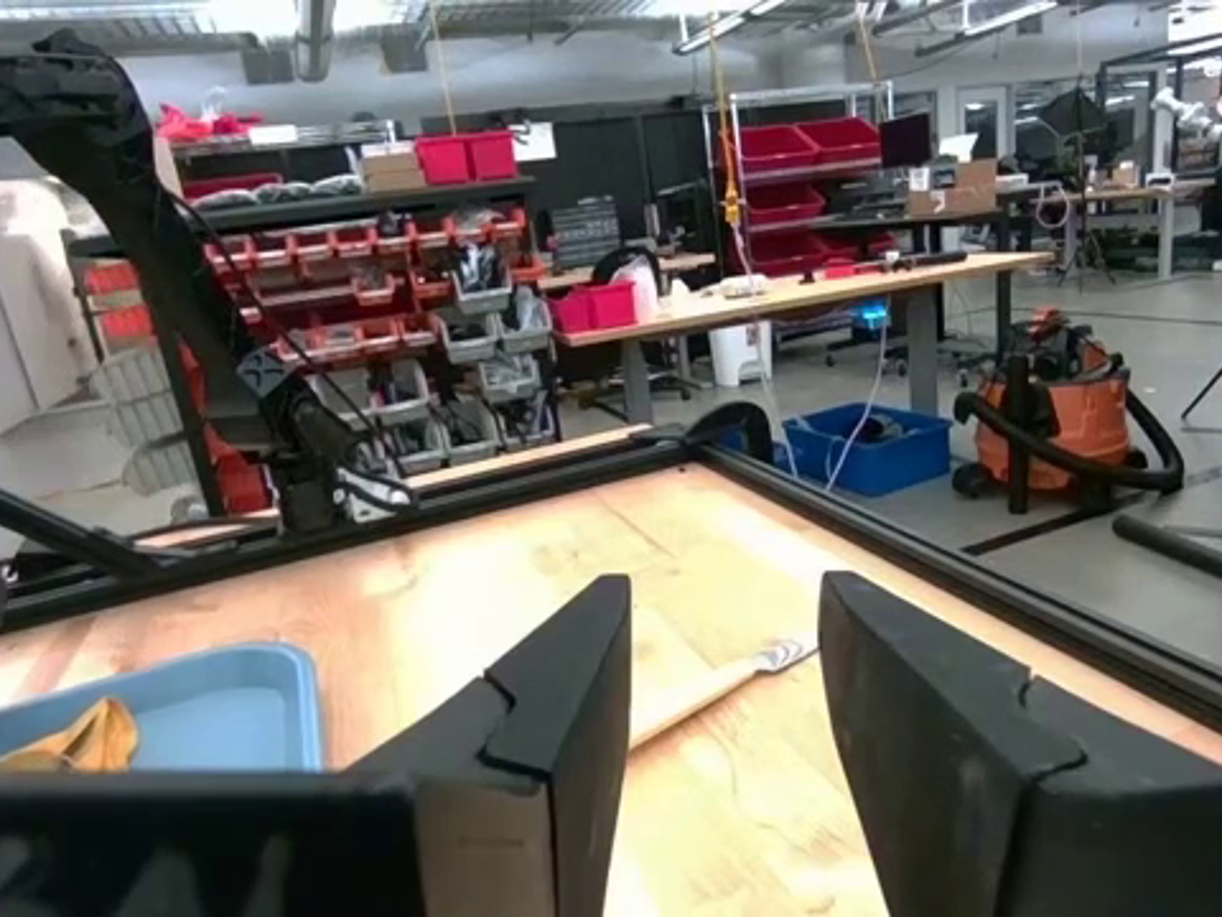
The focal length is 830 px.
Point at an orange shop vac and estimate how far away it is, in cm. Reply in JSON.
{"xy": [1055, 398], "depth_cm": 239.9}
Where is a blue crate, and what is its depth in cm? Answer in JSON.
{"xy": [897, 462], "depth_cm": 288.1}
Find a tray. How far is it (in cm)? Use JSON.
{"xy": [222, 704], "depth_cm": 49.1}
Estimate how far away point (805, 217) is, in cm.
358.5
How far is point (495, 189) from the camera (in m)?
2.257
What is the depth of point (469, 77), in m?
4.793
